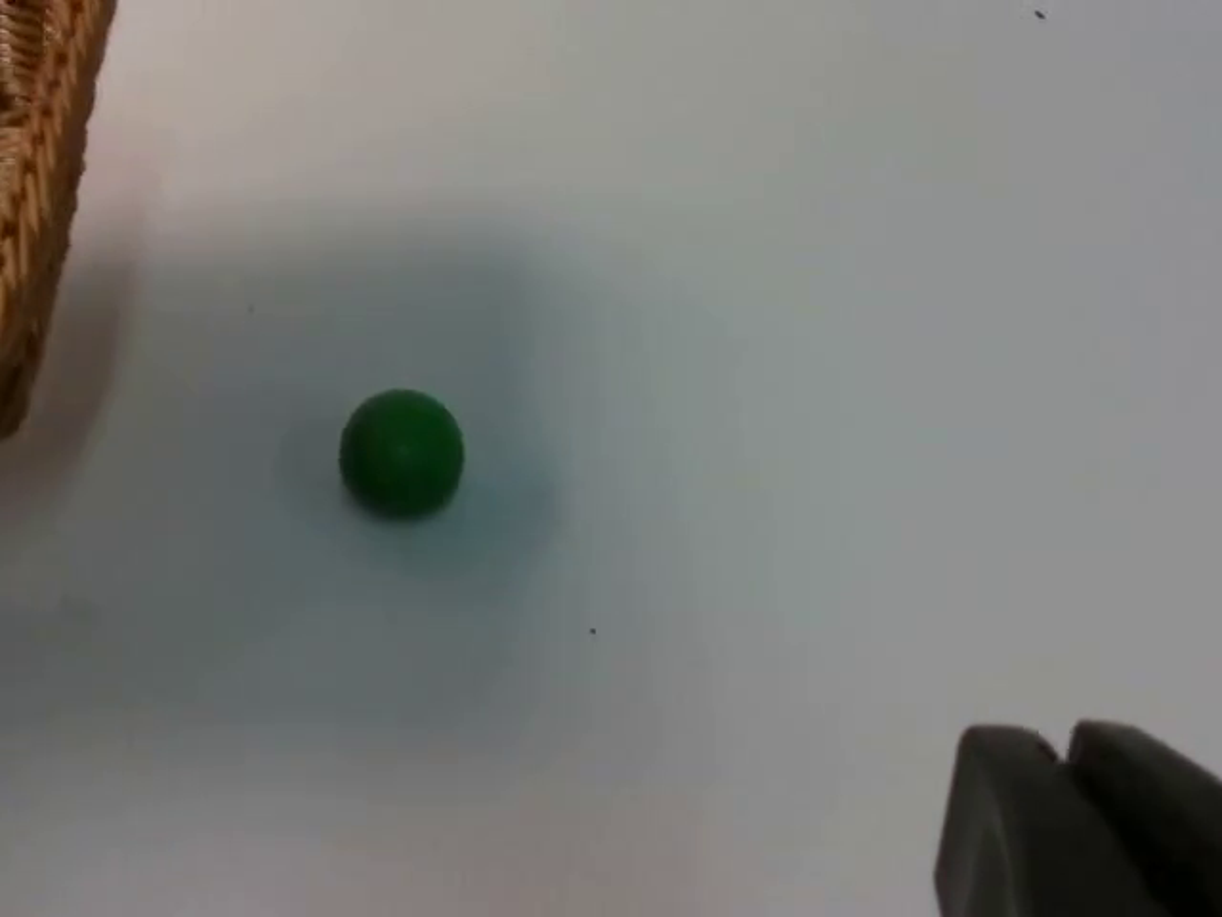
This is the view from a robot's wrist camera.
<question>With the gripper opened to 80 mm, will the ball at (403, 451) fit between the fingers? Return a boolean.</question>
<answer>true</answer>
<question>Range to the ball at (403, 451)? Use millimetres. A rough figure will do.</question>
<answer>395 mm</answer>
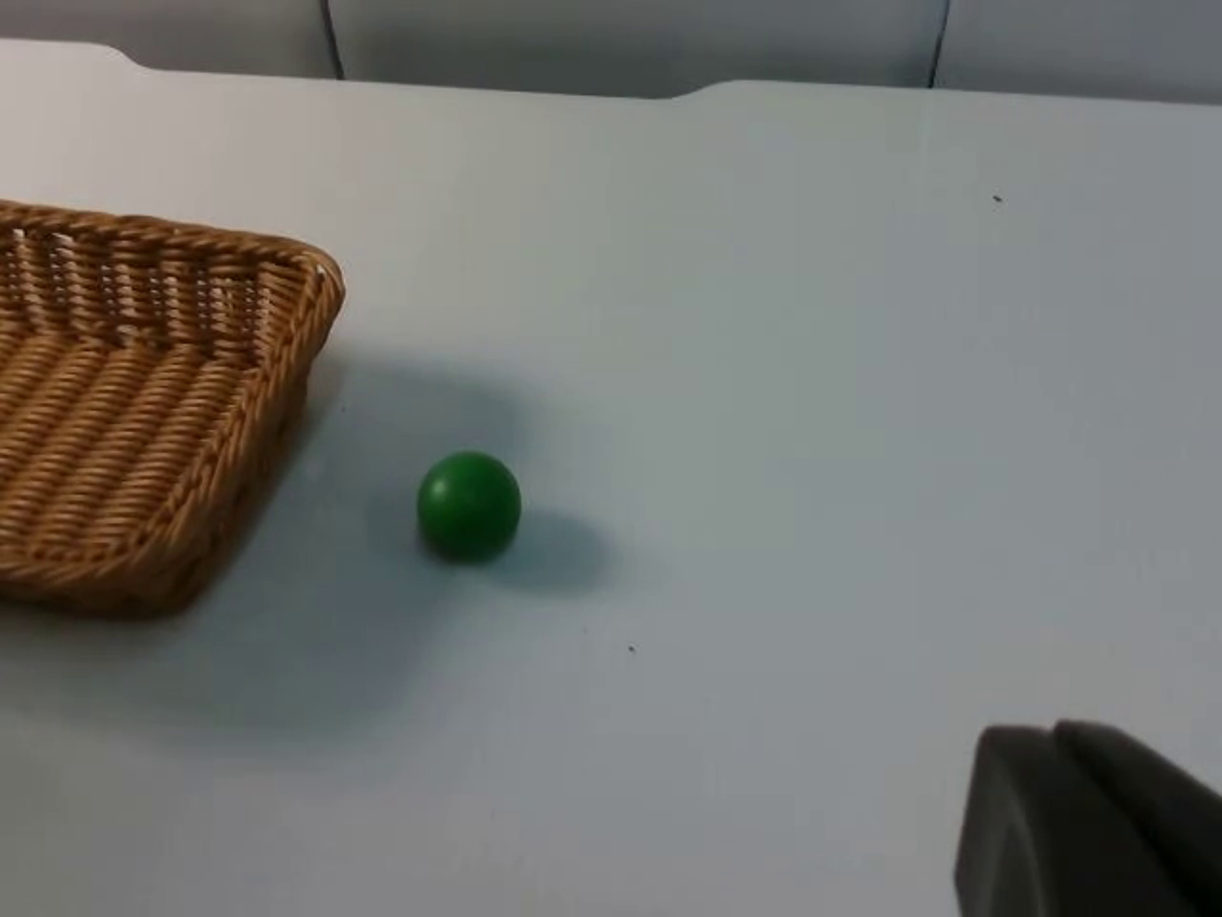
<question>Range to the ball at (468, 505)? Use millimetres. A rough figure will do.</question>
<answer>471 mm</answer>
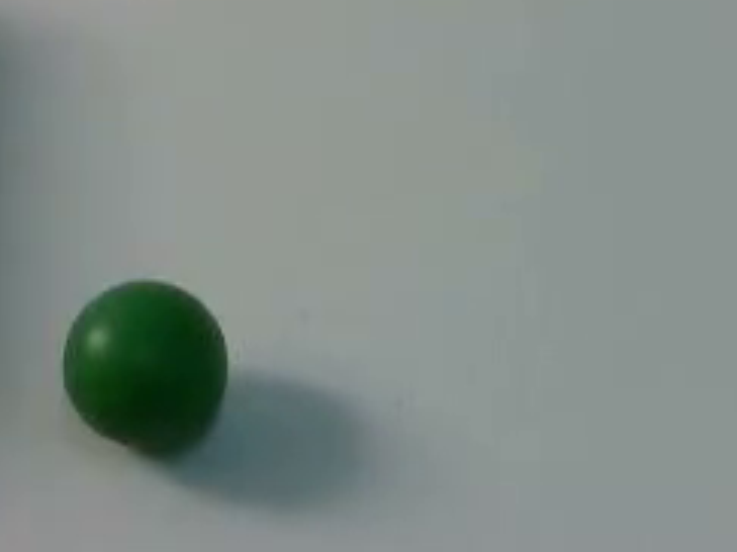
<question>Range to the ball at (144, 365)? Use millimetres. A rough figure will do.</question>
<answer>471 mm</answer>
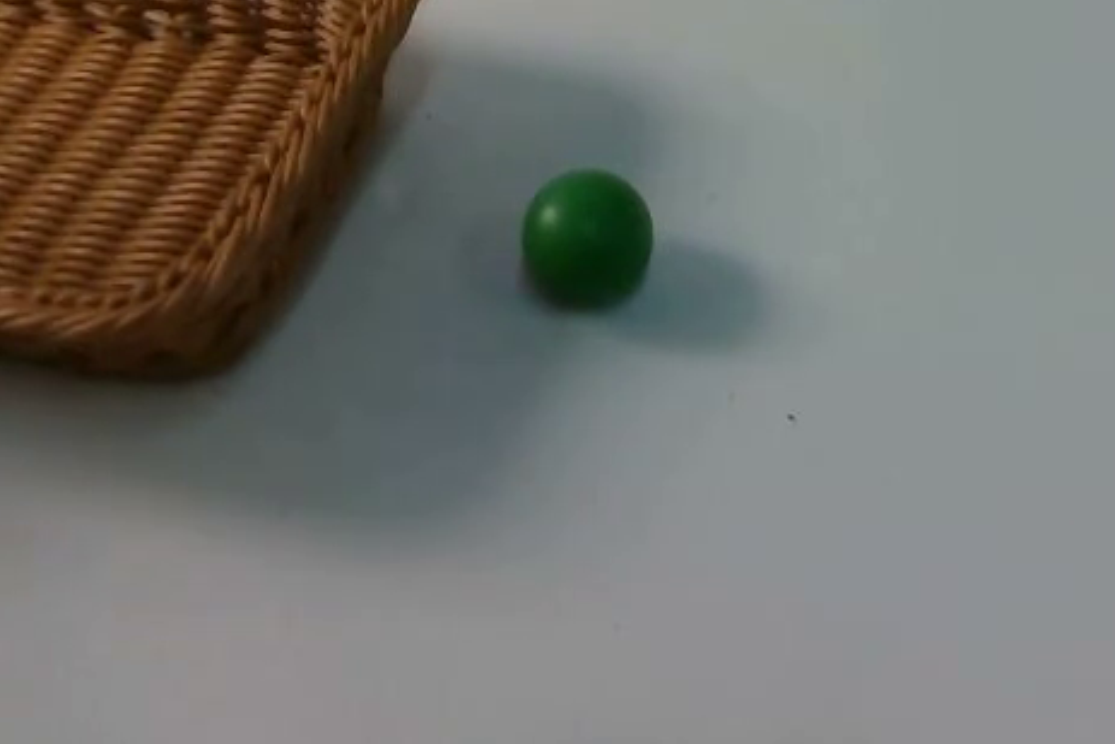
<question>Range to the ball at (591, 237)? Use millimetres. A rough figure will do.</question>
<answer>471 mm</answer>
